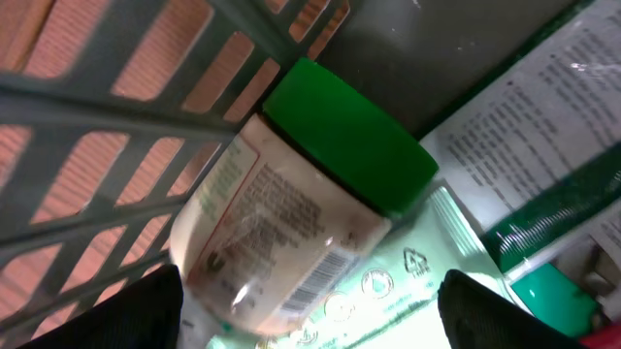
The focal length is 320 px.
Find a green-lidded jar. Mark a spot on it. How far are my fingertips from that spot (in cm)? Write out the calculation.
Where the fingertips would meet: pixel (309, 286), depth ≈ 9.5 cm
Green-lidded jar: pixel (322, 171), depth ≈ 9.4 cm
Ahead = object depth - fingertip depth = 9.4 - 9.5 = -0.1 cm
Right of the fingertips ≈ 0.4 cm
Down from the fingertips ≈ -3.5 cm
Total distance = √(ahead² + right² + down²) = √((-0.1)² + 0.4² + (-3.5)²) = 3.5 cm
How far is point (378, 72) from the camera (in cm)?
14.8
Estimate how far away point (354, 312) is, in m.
0.128
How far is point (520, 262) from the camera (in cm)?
13.8
